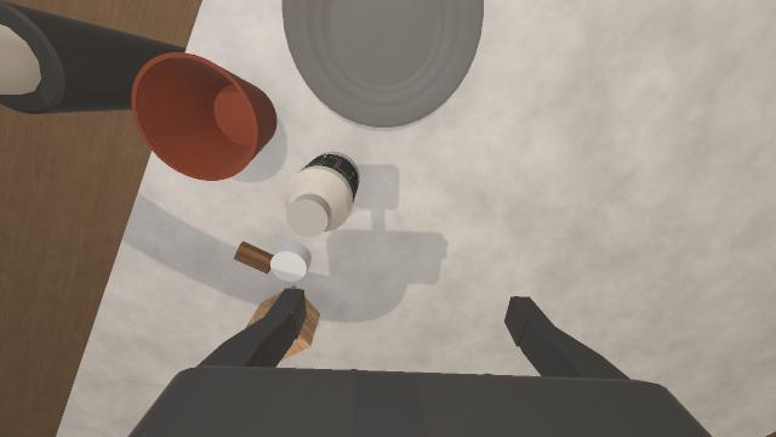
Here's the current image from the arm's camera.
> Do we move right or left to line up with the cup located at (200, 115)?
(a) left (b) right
a
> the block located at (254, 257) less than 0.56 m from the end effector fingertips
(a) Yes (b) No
a
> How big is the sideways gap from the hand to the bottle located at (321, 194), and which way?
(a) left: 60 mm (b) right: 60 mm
a
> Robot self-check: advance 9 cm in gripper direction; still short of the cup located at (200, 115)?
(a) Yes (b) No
a
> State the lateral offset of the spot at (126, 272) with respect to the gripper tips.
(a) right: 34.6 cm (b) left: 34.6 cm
b
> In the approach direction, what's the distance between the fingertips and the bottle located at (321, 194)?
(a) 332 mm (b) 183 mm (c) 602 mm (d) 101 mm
d
